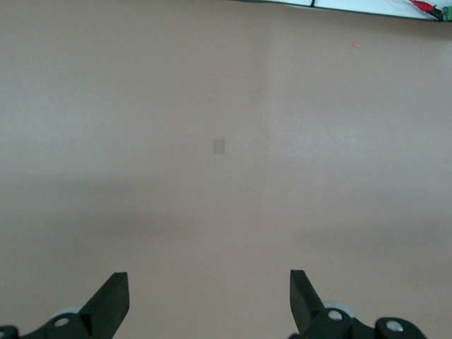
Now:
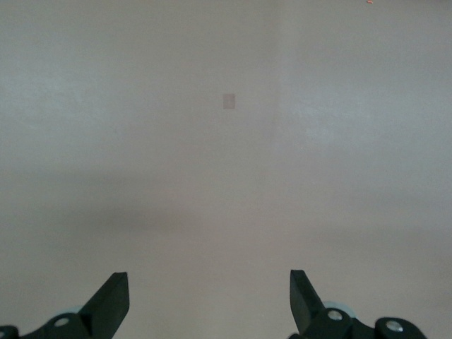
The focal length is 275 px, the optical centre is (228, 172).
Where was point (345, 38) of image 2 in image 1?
[332, 80]
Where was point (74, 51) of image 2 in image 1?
[58, 102]
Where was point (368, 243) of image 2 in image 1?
[367, 285]
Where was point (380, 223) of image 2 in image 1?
[378, 264]
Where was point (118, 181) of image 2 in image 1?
[105, 232]
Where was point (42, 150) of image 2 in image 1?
[24, 202]
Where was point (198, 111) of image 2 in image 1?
[187, 157]
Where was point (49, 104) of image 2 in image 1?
[32, 155]
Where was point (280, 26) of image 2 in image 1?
[267, 71]
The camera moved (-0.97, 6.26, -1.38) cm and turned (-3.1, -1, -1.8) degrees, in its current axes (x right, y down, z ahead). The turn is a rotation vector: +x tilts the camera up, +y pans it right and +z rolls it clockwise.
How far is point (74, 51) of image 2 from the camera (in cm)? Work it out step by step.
Same point in image 1: (58, 102)
Lens distortion: small
Without the rotation = (58, 102) rotated by (3.1, 1, 1.8) degrees = (64, 81)
Parallax in y = 81 - 51 = 30 px
Pixels from centre = 81 - 172 = -91 px
Depth = (focal length · move down - pixels from centre · move ahead) / parallax = (275 · 6.26 - (-91) · (-1.38)) / 30 = (1721.5 - 125.58) / 30 = 1595.92 / 30 = 53.2 cm
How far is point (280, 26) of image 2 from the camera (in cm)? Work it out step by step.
Same point in image 1: (267, 71)
Lens distortion: small
Without the rotation = (267, 71) rotated by (3.1, 1, 1.8) degrees = (276, 55)
Parallax in y = 55 - 26 = 29 px
Pixels from centre = 55 - 172 = -117 px
Depth = (focal length · move down - pixels from centre · move ahead) / parallax = (275 · 6.26 - (-117) · (-1.38)) / 29 = (1721.5 - 161.46) / 29 = 1560.04 / 29 = 53.8 cm
